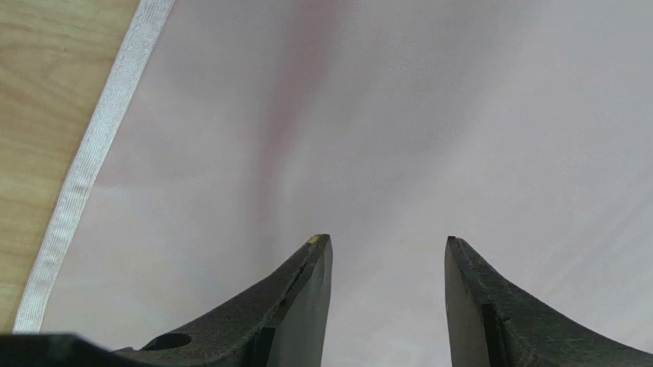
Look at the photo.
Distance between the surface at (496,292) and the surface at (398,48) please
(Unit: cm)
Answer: I get 10.3 centimetres.
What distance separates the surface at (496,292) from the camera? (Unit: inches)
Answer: Maybe 3.8 inches.
